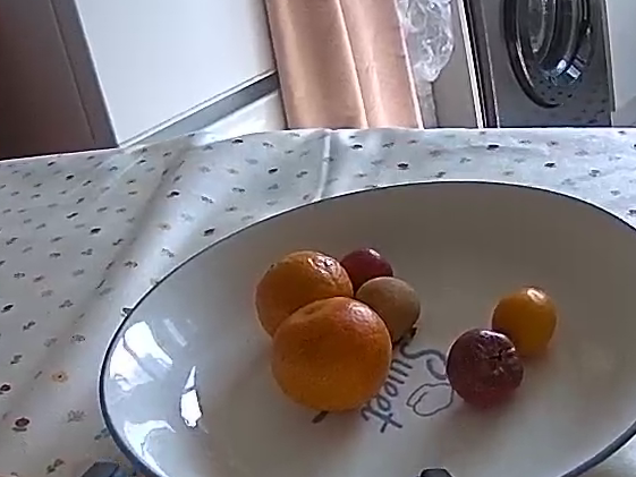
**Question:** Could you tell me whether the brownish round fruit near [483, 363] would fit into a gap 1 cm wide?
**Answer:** nope

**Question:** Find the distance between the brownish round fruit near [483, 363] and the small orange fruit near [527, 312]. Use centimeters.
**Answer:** 3.2

